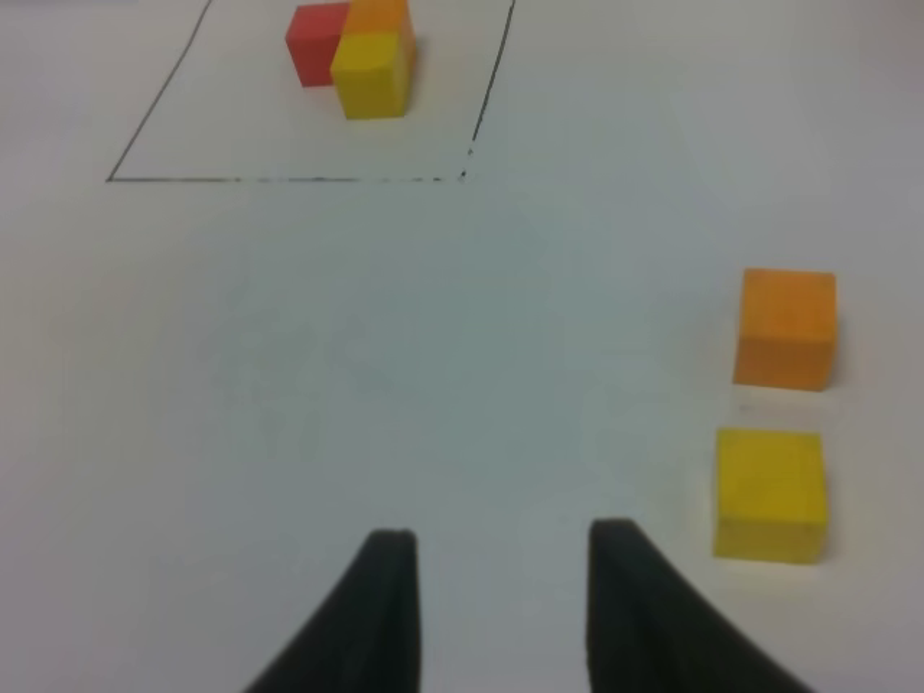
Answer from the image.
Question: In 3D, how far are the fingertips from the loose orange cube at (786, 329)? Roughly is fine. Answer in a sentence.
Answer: I'd put it at 0.31 m.

